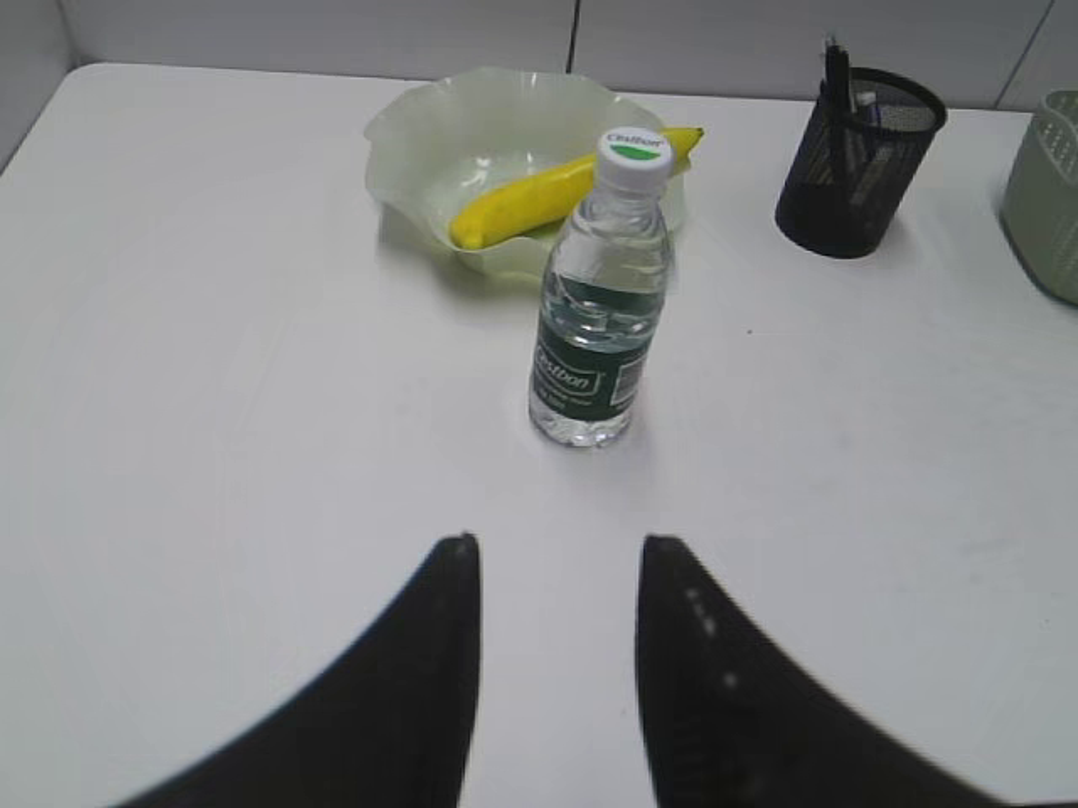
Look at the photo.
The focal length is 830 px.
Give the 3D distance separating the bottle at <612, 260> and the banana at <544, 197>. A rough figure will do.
20cm or so.
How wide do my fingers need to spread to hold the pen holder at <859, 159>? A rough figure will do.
It's about 7cm across.
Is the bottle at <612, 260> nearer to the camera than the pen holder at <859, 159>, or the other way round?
Should be the bottle.
